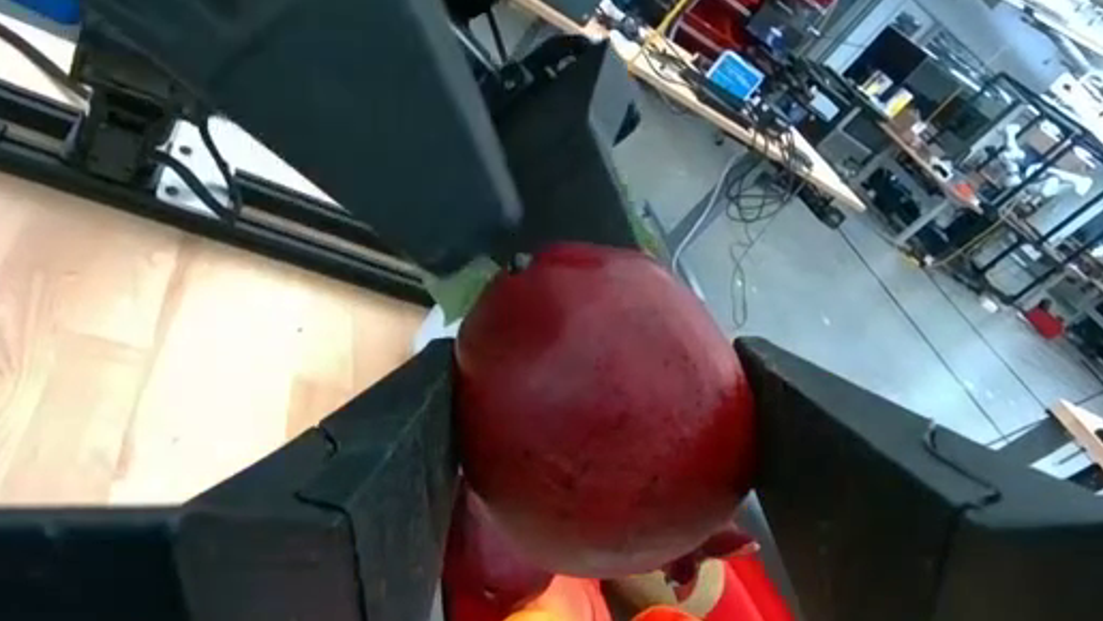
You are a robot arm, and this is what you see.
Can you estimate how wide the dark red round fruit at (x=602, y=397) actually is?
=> 3.9 cm
